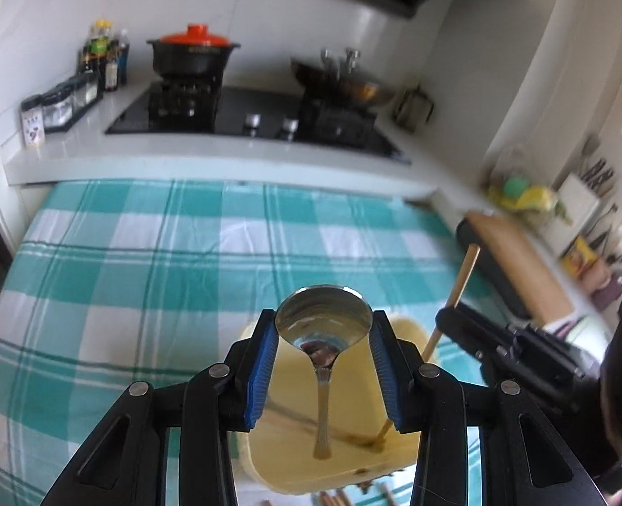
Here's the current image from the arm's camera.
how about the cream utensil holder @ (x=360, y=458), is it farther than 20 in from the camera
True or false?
false

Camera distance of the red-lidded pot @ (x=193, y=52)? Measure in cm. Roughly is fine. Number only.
48

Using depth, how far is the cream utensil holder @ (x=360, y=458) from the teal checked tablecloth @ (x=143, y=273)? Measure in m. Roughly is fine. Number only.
0.35

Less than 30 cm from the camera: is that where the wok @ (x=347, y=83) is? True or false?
false

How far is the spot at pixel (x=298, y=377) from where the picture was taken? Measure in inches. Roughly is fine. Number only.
12

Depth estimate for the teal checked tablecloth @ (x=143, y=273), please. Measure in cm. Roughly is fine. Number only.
33

